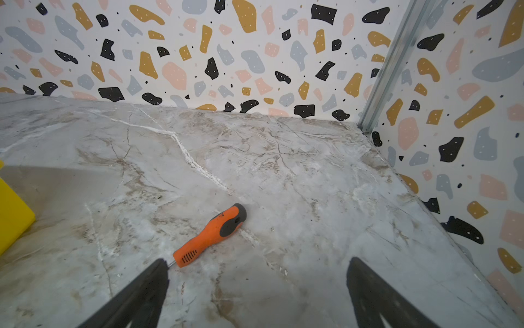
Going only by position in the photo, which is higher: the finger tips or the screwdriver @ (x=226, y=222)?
The screwdriver @ (x=226, y=222)
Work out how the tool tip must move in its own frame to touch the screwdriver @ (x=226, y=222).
Left 3.6 centimetres, then down 5.3 centimetres, then forward 8.7 centimetres
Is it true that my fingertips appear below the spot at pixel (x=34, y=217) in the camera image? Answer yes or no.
Yes
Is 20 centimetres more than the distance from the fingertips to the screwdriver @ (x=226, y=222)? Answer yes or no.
Yes
